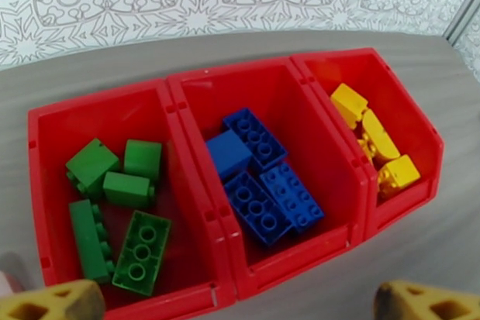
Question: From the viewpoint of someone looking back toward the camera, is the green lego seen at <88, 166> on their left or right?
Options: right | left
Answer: right

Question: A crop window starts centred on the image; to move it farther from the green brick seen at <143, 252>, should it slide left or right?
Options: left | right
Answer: right

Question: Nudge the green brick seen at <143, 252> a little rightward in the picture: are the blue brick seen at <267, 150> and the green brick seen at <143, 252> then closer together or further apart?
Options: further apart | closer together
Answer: closer together

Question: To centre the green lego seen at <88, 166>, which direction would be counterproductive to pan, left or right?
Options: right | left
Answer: right

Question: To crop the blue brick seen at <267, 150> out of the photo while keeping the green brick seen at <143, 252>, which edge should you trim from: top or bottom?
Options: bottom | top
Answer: top

